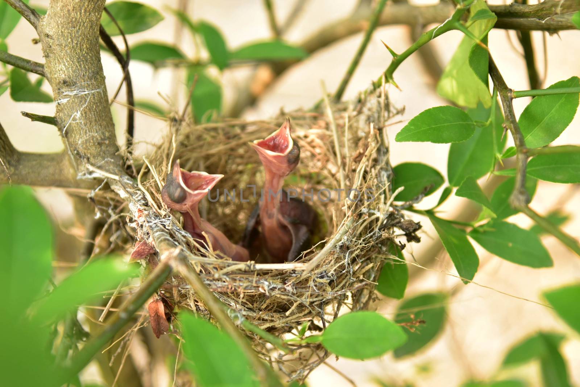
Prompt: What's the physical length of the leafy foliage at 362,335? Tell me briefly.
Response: Lengthwise, the leafy foliage at 362,335 comes in at around 3.4 cm.

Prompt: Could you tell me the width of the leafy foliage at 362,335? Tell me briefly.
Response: From the image, the width of the leafy foliage at 362,335 is estimated at 1.9 cm.

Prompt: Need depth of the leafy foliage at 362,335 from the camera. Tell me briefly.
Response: In camera coordinates, the leafy foliage at 362,335 has a depth of 28.1 cm.

